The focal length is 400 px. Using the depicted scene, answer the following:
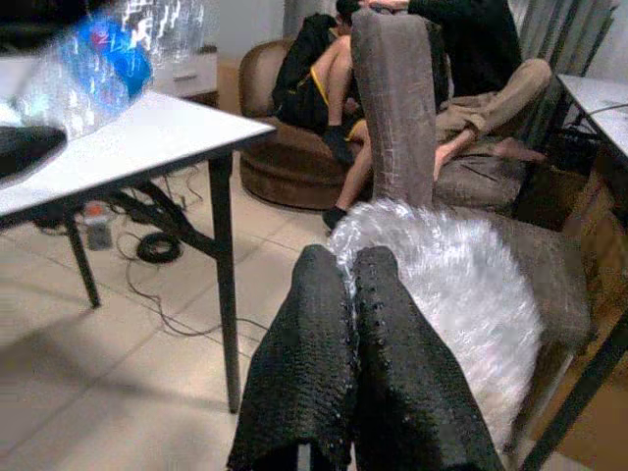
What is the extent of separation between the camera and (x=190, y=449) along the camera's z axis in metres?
0.863

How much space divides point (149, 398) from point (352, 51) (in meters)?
0.904

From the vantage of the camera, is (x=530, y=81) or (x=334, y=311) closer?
(x=334, y=311)

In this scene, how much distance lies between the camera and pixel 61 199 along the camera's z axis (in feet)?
1.275

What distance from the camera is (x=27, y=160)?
0.665 ft

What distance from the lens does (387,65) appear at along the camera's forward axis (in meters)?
0.727

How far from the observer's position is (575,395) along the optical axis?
67.4cm

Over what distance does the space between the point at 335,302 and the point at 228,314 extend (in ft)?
2.484

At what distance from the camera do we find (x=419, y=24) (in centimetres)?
87.9

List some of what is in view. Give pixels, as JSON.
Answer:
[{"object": "person", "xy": [475, 49]}]

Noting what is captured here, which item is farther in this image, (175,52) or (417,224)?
(175,52)

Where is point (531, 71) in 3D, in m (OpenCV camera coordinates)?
(0.630, -0.452, 1.152)

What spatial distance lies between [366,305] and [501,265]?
6.8 centimetres

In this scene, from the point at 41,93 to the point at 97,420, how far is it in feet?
3.033

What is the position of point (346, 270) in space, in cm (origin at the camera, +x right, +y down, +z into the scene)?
(0.8, 1.0, 9.1)

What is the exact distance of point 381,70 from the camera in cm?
72.6

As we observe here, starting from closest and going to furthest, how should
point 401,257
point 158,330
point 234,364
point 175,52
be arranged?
point 401,257 → point 175,52 → point 234,364 → point 158,330

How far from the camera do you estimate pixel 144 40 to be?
237mm
